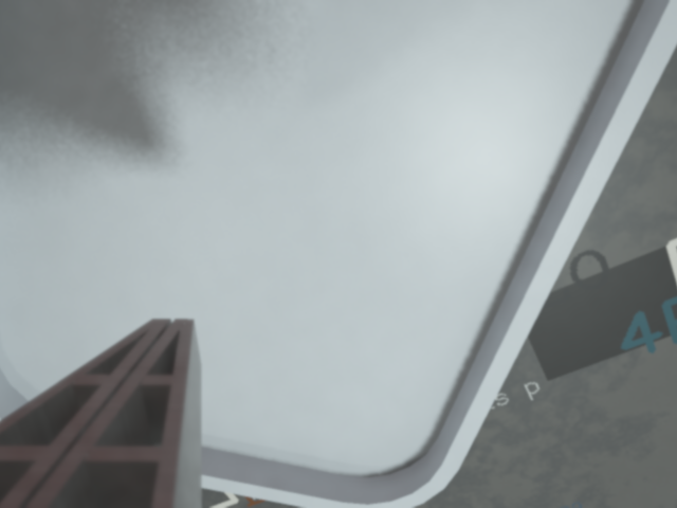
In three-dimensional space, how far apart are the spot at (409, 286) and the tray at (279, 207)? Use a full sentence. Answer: The segment joining the spot at (409, 286) and the tray at (279, 207) has a length of 4.0 cm.
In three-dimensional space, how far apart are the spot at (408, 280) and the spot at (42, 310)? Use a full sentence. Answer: The segment joining the spot at (408, 280) and the spot at (42, 310) has a length of 10.0 cm.
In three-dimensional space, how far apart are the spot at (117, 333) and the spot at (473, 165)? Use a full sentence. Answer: The segment joining the spot at (117, 333) and the spot at (473, 165) has a length of 10.6 cm.
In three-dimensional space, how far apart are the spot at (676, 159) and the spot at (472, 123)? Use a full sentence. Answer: The segment joining the spot at (676, 159) and the spot at (472, 123) has a length of 5.2 cm.
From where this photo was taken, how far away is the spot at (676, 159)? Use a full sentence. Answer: Relative to the camera, the spot at (676, 159) sits at a depth of 13.1 cm.
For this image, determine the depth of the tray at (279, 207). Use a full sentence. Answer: Seen from the camera, the tray at (279, 207) lies at a depth of 13.8 cm.
